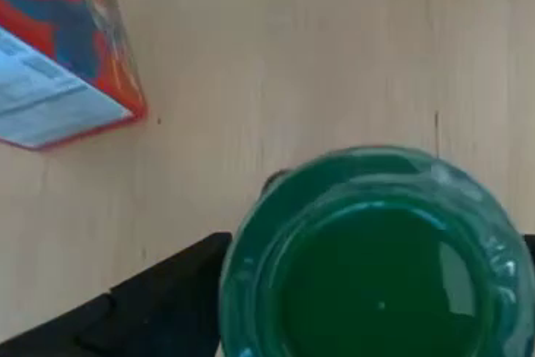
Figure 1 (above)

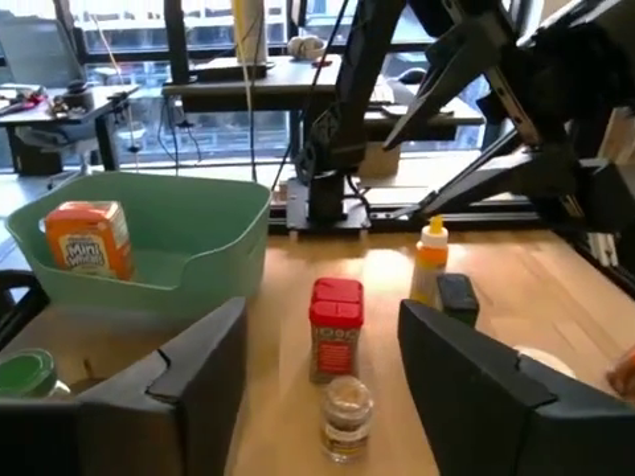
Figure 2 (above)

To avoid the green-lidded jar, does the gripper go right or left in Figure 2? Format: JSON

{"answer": "right"}

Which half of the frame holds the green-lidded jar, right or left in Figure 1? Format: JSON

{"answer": "right"}

